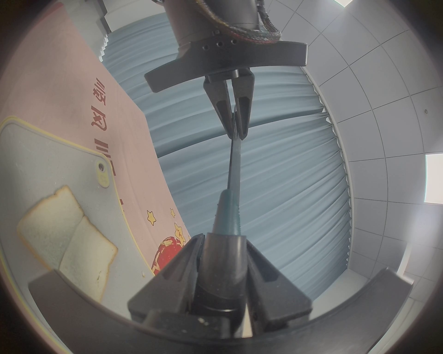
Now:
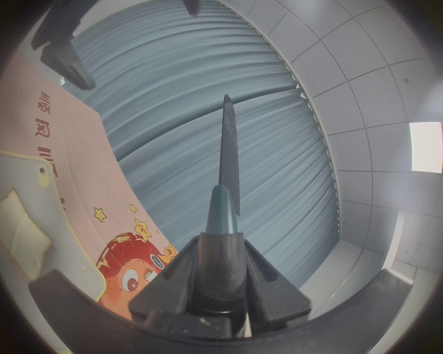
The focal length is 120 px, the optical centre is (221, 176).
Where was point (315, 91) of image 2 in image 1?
[340, 117]
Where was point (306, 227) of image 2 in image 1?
[317, 251]
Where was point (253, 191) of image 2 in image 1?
[273, 209]
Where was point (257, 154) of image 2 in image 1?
[281, 174]
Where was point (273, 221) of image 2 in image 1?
[287, 241]
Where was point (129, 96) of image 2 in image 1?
[166, 101]
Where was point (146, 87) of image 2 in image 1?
[183, 96]
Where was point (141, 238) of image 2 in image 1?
[179, 242]
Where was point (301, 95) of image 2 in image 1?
[326, 119]
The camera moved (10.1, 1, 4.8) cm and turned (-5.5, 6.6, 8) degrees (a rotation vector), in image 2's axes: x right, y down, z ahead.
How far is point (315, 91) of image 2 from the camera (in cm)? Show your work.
In image 1: (340, 117)
Lens distortion: too large to triangulate
Depth by eye ≈ 119.1 cm
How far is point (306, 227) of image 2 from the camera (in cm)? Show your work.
In image 1: (317, 251)
Lens distortion: too large to triangulate
Depth by eye ≈ 141.6 cm
